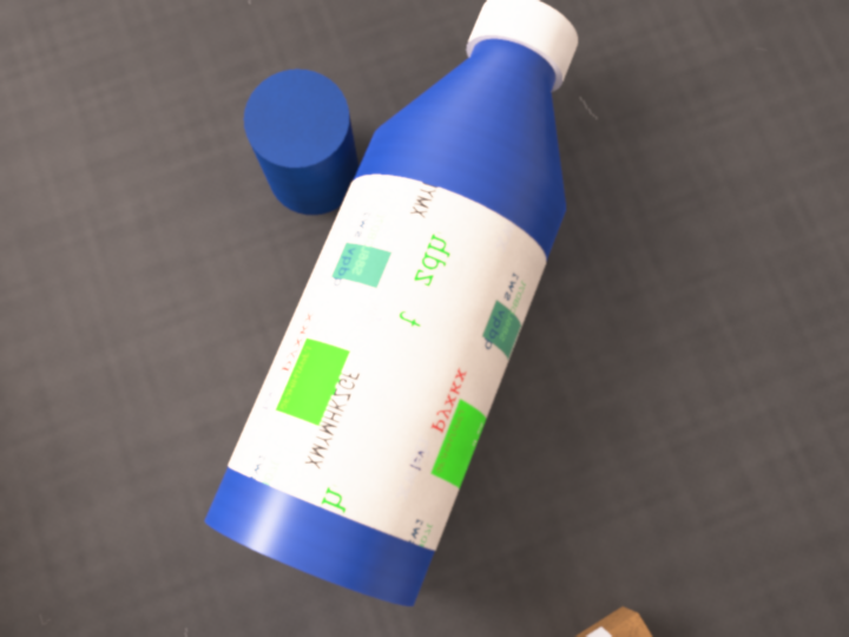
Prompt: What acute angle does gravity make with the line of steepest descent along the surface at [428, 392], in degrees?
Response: 61 deg.

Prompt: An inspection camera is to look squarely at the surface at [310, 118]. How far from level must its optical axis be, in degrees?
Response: 90 deg.

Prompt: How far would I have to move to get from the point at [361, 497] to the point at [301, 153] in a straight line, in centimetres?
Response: 10 cm.

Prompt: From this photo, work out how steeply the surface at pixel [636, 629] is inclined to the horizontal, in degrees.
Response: 0 deg.

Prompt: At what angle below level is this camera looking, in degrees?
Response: 78 deg.

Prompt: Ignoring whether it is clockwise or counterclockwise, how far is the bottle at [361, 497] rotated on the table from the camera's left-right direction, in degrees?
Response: 68 deg.

